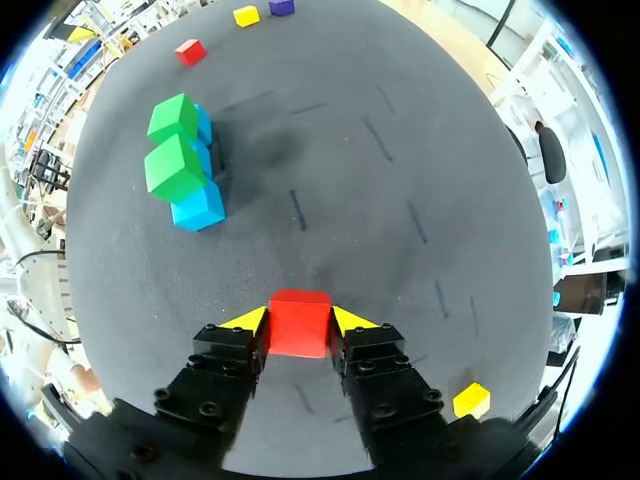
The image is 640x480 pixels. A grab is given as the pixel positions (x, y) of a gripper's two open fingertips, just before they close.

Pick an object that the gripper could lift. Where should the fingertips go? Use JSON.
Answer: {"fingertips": [[160, 201], [221, 172]]}

